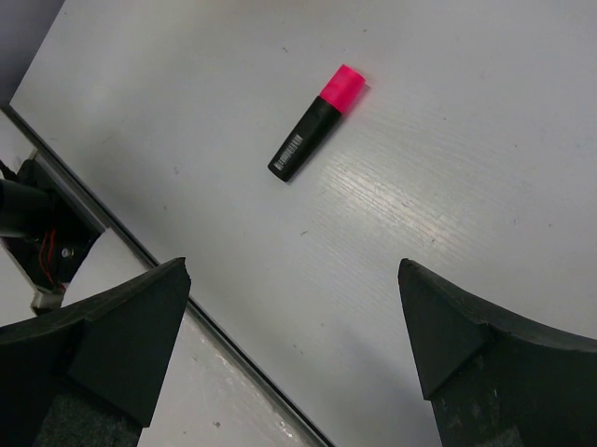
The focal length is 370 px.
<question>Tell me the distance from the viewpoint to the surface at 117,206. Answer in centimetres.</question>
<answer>40.5 centimeters</answer>
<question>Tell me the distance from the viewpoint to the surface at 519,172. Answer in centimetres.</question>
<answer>23.6 centimeters</answer>
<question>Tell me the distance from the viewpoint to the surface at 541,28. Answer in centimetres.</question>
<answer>24.7 centimeters</answer>
